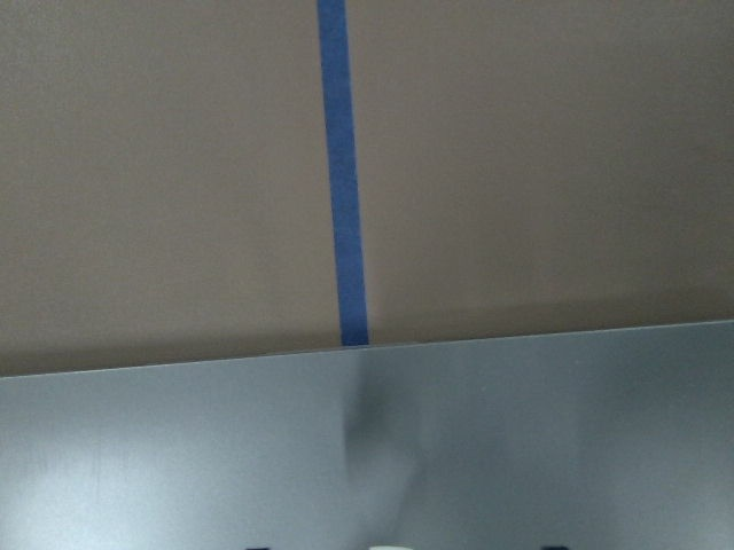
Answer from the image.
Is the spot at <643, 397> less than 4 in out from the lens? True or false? False
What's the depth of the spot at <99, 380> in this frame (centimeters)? The camera is separated from the spot at <99, 380> by 18.8 cm.
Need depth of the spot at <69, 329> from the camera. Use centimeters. From where the picture was taken, the spot at <69, 329> is about 19.4 cm away.
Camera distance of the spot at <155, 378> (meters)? The range from the camera to the spot at <155, 378> is 0.188 m.
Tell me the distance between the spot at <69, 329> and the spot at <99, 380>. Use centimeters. The segment joining the spot at <69, 329> and the spot at <99, 380> has a length of 2.3 cm.
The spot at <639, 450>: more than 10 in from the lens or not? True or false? False
